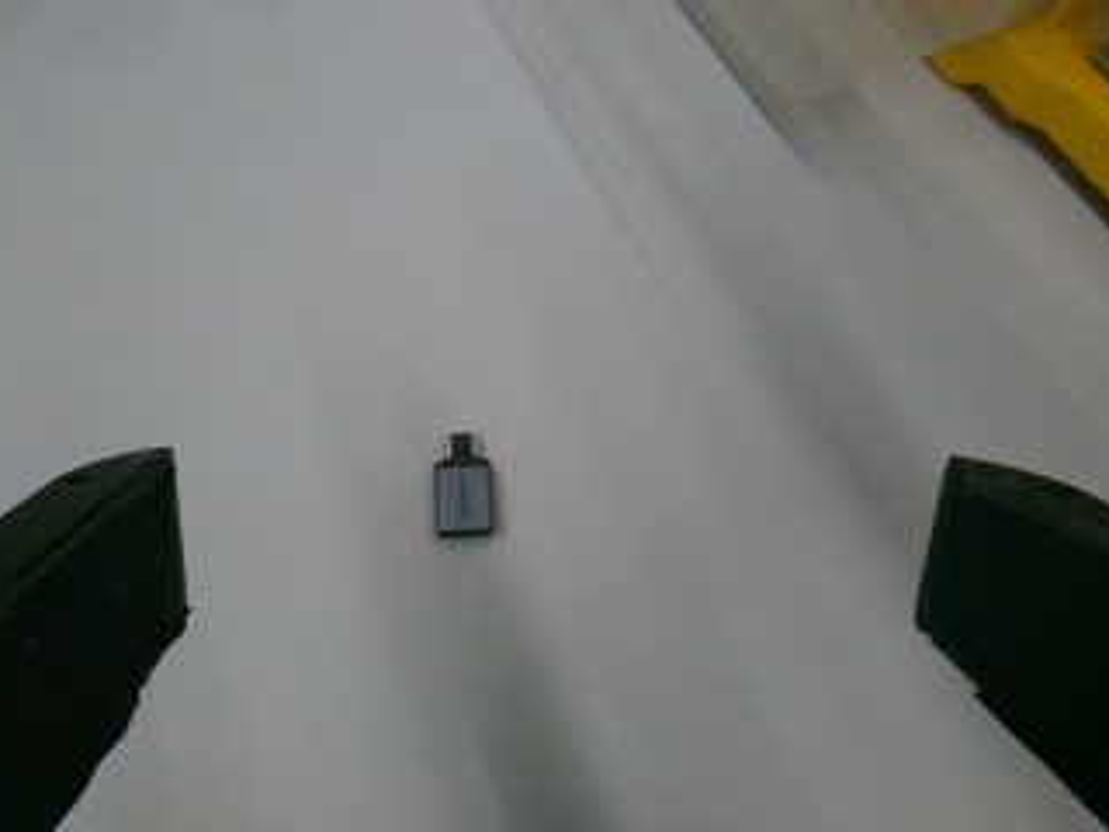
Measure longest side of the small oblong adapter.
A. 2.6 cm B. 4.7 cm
A

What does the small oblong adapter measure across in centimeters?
1.4 cm

